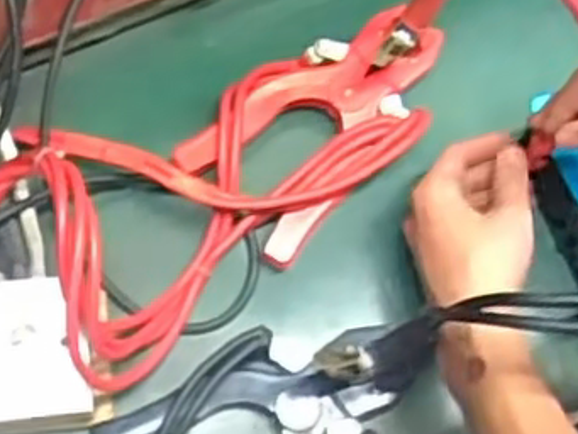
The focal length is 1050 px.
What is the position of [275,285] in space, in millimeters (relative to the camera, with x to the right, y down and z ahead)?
(-11, 48, 752)

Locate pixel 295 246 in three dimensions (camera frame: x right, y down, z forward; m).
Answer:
(0.004, 0.021, 0.761)

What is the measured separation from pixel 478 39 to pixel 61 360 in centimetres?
42.8

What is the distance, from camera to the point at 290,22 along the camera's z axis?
82.5 centimetres

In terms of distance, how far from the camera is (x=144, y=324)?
0.694 m

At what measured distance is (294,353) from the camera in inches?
30.24

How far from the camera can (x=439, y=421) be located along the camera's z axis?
0.726m

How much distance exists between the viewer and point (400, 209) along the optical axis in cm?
77.5

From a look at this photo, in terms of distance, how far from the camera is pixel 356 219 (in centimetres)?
77.7

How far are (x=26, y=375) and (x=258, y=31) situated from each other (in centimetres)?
32.9

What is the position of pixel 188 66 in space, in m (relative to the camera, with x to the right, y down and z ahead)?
(-0.077, -0.116, 0.806)

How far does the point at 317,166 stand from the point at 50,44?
21.2 cm

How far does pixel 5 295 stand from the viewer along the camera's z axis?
658 mm

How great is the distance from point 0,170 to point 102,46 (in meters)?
0.158

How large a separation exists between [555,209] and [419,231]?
114mm

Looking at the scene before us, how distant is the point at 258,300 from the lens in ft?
2.465

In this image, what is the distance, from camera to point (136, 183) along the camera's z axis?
2.462 ft

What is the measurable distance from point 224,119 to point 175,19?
10.1 centimetres
